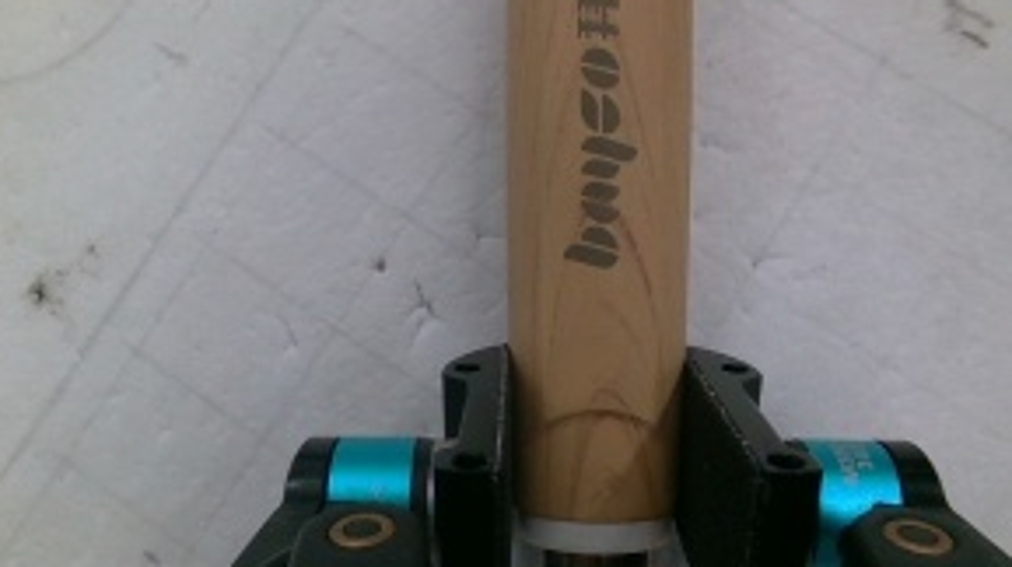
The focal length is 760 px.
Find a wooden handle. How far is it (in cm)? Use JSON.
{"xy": [600, 5], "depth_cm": 8.2}
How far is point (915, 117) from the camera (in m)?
0.115
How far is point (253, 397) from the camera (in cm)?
11.5
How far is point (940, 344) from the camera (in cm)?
11.2
